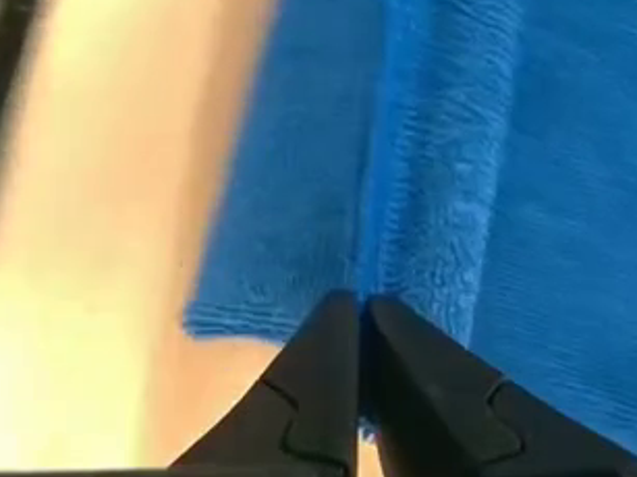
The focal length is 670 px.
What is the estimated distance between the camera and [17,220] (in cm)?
20.7

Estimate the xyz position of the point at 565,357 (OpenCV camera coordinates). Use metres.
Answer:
(0.059, 0.028, 0.164)

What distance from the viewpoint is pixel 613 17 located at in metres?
0.179

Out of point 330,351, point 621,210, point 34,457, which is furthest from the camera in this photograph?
point 34,457

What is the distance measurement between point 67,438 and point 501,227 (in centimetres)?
13.2

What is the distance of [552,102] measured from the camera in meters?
0.177

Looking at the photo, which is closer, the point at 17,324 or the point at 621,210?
the point at 621,210

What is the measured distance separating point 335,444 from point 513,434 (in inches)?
0.68

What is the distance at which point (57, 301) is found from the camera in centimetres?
19.9

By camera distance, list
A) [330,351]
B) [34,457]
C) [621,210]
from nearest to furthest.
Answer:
1. [330,351]
2. [621,210]
3. [34,457]

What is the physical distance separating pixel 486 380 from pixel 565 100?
0.122 m

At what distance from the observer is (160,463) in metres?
0.184

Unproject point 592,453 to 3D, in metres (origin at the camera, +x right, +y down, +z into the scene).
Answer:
(0.025, 0.019, 0.062)

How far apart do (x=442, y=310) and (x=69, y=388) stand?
114 millimetres

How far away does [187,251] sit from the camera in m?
0.194

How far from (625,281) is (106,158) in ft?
0.489

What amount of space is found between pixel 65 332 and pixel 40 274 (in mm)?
20

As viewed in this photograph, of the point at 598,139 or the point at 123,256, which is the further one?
the point at 123,256

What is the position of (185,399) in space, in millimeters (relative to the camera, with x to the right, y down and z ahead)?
(-36, 44, 186)

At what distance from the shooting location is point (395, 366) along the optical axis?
0.282 feet

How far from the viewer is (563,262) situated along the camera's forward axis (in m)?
0.169

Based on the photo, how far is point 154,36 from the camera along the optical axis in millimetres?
210
